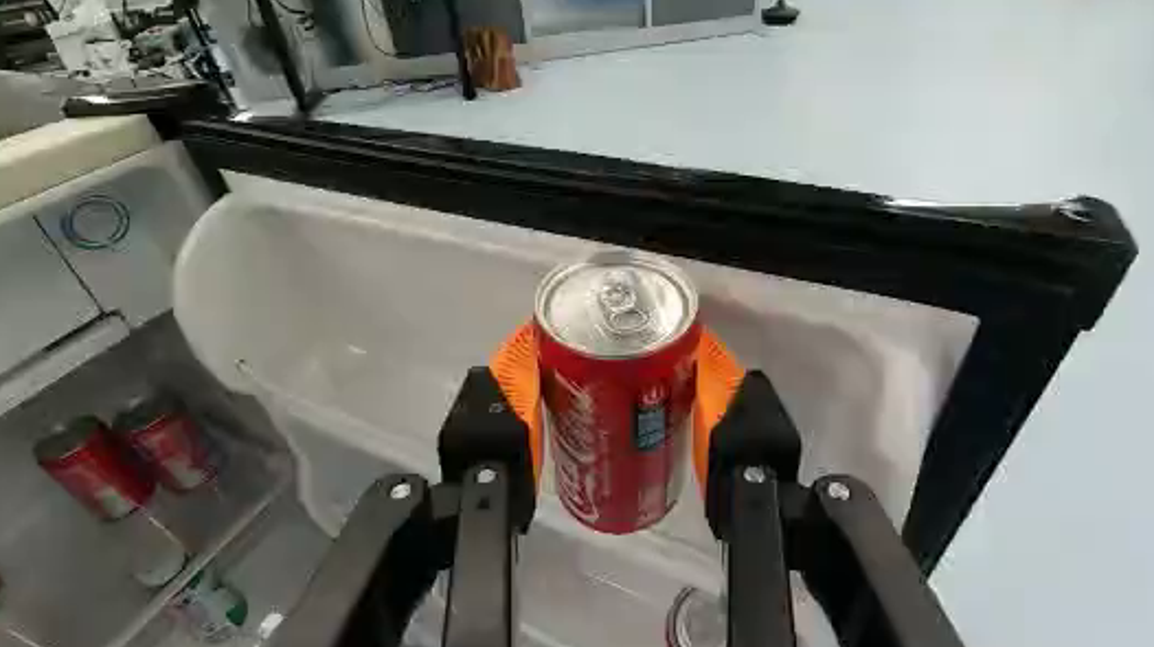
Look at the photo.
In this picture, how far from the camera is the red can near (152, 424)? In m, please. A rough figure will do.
Approximately 0.50 m
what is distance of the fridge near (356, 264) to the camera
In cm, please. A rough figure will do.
Approximately 31 cm
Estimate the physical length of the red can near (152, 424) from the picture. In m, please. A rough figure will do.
Approximately 0.11 m
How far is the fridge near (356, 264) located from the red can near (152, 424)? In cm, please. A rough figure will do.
Approximately 39 cm
